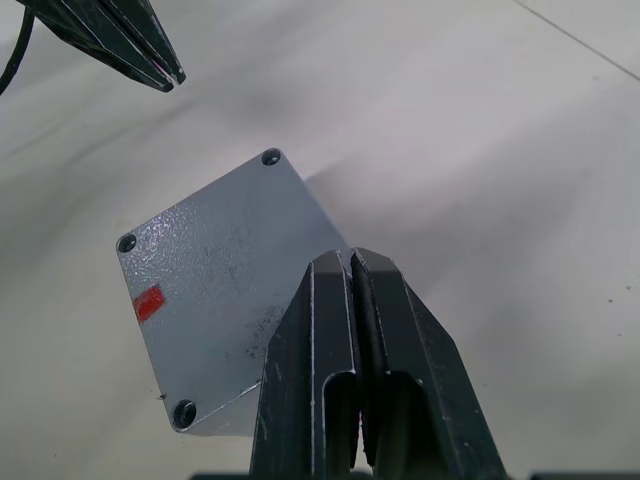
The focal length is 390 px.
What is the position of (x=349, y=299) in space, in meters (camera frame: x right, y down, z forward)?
(0.006, 0.012, 0.074)

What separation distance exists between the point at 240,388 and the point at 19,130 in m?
0.268

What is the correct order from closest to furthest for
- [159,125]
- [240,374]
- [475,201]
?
1. [240,374]
2. [475,201]
3. [159,125]

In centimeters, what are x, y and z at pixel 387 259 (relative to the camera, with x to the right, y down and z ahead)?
(1.6, 0.5, 9.3)

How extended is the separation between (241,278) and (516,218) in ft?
0.382

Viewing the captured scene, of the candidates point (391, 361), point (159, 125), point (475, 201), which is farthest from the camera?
point (159, 125)

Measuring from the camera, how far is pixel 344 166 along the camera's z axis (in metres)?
0.195

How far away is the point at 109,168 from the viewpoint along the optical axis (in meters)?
0.226

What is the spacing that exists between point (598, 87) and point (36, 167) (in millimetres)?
318

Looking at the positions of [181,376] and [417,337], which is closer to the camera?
[417,337]

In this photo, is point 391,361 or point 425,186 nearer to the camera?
point 391,361

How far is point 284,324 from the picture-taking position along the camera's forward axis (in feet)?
0.231

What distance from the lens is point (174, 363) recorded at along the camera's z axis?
11.3cm

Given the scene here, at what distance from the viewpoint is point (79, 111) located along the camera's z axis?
26.0 cm

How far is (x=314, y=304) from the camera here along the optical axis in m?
0.072

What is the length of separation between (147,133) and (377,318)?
21.6cm

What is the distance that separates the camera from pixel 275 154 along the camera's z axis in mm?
147

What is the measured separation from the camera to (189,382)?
0.357 feet

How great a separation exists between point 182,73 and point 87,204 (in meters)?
0.126

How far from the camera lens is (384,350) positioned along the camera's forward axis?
0.063 meters

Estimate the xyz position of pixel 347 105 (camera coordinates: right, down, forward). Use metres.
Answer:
(0.015, -0.072, 0.213)

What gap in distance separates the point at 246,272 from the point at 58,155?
19.6cm

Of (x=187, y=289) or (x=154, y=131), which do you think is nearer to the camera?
(x=187, y=289)
